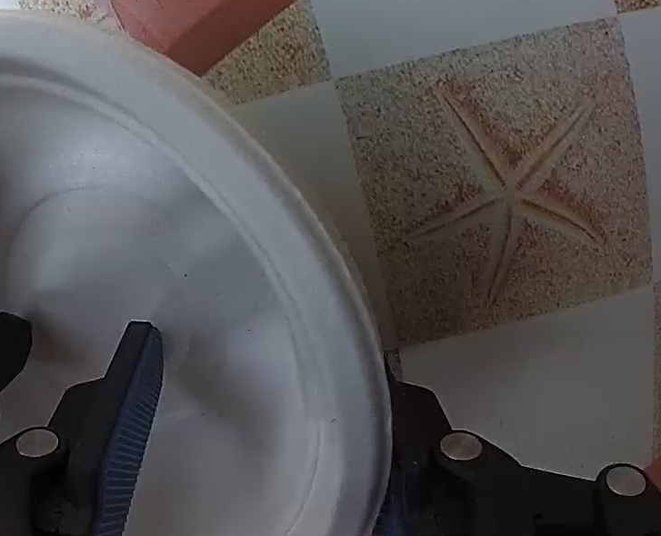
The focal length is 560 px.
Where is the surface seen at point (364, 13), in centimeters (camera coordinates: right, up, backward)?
(0.8, 5.3, -10.9)

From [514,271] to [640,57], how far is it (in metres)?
0.059

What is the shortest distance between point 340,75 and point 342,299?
6.1 centimetres

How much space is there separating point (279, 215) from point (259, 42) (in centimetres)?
6.0

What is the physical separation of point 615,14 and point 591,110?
0.076 feet

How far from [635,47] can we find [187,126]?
0.103 metres

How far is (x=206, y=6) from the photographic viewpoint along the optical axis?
10.9cm

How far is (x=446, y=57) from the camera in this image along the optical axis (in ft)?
0.366

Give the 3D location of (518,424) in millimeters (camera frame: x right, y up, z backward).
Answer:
(53, -45, -146)

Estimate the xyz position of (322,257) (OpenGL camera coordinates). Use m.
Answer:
(-0.001, 0.001, -0.072)

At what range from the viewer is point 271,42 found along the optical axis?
0.369 ft

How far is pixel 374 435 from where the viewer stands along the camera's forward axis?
7.9 cm

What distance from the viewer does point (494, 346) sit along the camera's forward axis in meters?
0.138

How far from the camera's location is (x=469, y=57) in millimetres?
111

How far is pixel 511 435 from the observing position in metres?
0.148

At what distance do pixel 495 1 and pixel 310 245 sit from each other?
0.074m

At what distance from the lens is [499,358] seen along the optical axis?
0.139 m

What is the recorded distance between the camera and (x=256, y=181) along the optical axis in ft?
0.230
